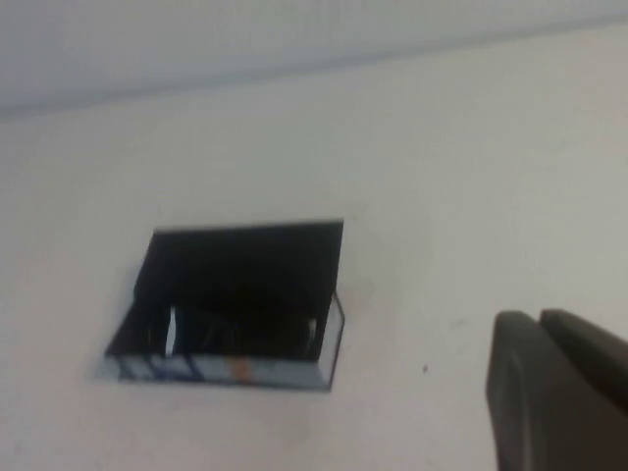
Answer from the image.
Along the viewing direction, how far away is the surface at <611, 99> in millimetres? Looking through the camera, the surface at <611, 99> is about 553mm away.
What is the Euclidean distance between the surface at <204, 80> and the surface at <613, 108> in millimetres? Measured in 3D, the distance from the surface at <204, 80> to the surface at <613, 108> is 474mm.
Compare the surface at <288, 451> with the surface at <613, 108>: which one is closer to the camera? Between the surface at <288, 451> and the surface at <613, 108>, the one more in the foreground is the surface at <288, 451>.
